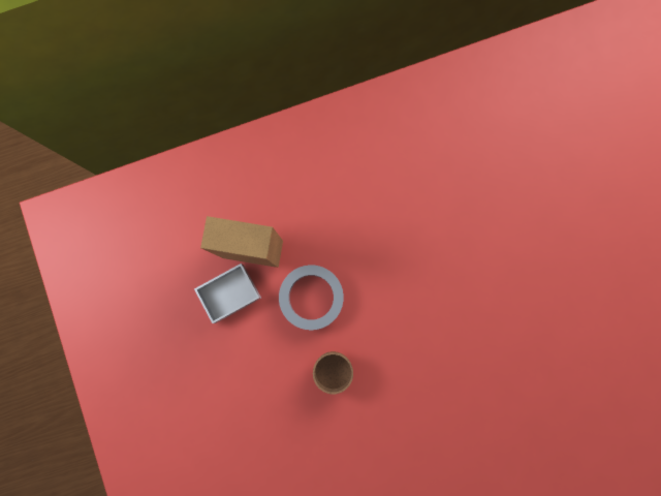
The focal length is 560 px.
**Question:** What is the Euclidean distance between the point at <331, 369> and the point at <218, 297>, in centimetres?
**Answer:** 22.9cm.

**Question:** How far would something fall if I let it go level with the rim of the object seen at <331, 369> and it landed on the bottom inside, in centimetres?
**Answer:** 3.5cm.

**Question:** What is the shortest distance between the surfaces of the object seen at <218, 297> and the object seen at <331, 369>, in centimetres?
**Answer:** 14.1cm.

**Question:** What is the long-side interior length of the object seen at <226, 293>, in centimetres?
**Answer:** 8.3cm.

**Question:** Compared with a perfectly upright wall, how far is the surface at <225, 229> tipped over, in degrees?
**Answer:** 90°.

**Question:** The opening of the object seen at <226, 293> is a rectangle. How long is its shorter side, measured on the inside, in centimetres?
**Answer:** 6.0cm.

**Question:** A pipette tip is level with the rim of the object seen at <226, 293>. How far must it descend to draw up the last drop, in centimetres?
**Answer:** 2.5cm.

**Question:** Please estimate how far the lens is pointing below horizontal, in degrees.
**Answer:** 84°.

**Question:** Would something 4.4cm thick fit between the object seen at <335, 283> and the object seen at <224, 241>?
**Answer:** No.

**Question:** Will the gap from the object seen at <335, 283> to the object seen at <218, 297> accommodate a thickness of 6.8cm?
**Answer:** No.

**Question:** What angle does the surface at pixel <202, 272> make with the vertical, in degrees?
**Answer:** 90°.

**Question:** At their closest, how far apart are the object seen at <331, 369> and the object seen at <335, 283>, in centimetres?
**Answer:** 4.2cm.

